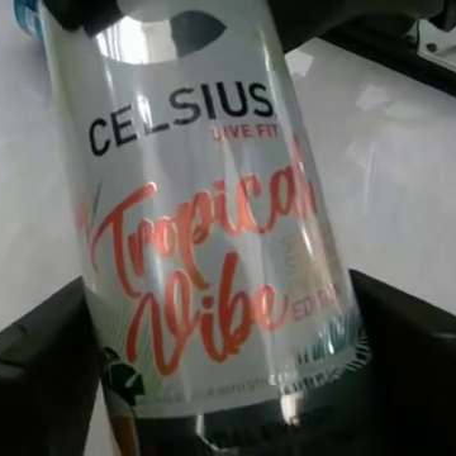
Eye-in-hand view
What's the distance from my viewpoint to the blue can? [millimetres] ~225mm
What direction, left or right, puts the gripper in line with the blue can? Left
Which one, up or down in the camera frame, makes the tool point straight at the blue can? Up
